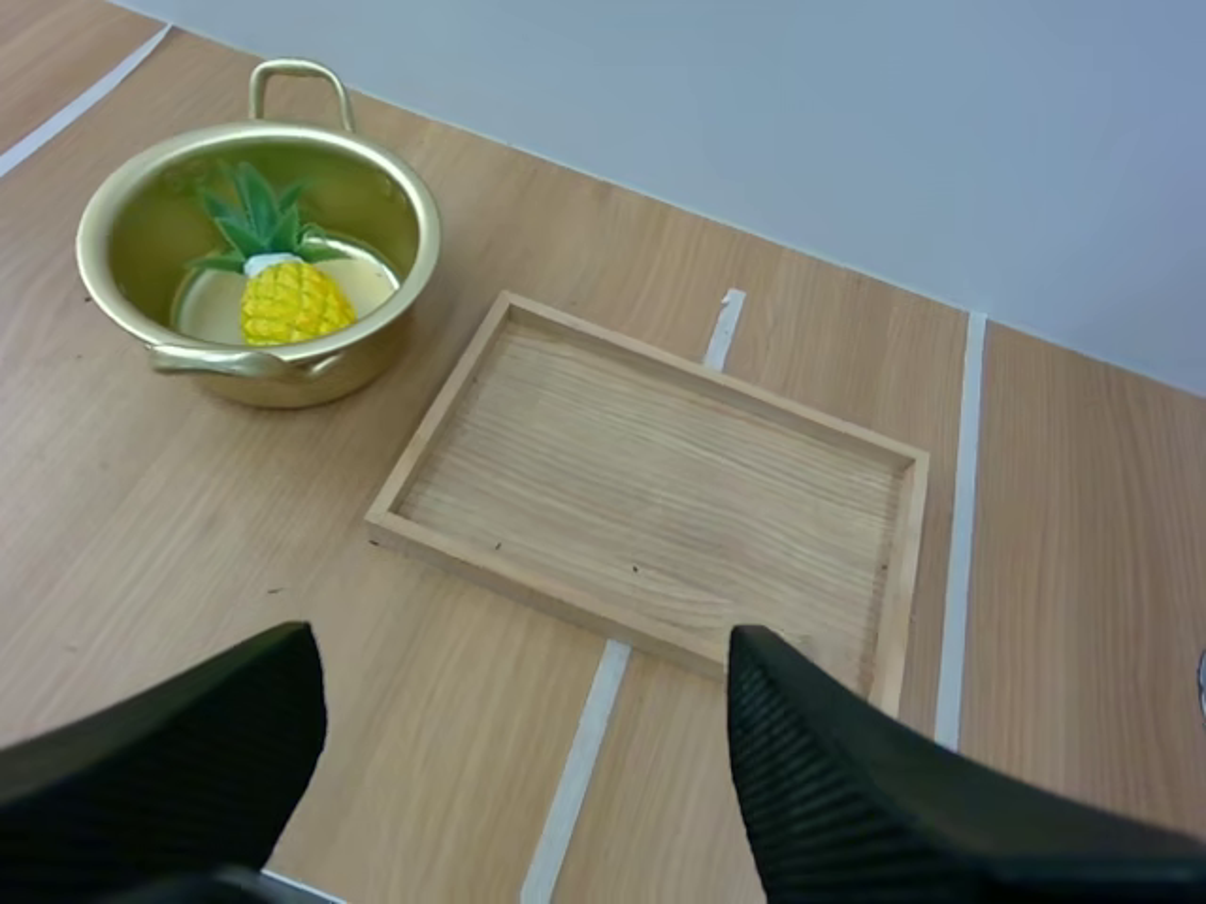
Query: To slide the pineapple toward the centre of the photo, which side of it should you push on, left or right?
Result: left
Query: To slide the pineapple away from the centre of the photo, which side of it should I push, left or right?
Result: right
